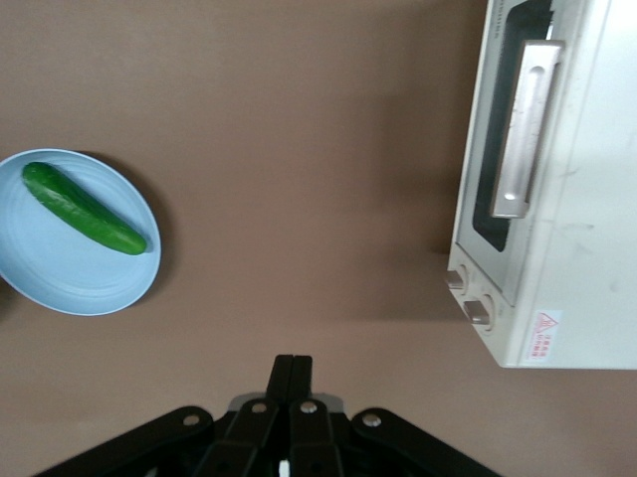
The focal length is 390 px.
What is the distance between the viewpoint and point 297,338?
1.899ft

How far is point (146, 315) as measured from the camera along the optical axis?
1.827 ft

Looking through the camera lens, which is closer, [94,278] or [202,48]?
[202,48]

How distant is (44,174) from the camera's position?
451 mm

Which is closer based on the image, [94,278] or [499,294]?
[499,294]

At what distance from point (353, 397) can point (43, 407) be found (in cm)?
49.9

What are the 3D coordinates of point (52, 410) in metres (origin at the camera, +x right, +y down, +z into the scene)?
(-0.437, 0.278, 0.613)

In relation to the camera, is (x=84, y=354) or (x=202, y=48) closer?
(x=202, y=48)

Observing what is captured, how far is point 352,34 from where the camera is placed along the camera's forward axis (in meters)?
0.438

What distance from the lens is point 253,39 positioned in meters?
0.436

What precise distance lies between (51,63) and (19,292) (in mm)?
319

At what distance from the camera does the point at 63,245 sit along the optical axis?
0.508 m

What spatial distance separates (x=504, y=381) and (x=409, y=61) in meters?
0.512

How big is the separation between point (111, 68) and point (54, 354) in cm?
42.9

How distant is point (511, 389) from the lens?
2.057 ft

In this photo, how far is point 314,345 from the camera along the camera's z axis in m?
0.584

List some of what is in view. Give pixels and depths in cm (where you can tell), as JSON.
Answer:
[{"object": "plate", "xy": [60, 279], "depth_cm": 52.2}, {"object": "oven door", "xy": [498, 149]}]

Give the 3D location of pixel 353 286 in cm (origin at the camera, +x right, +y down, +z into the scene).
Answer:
(4.4, 6.8, 55.1)
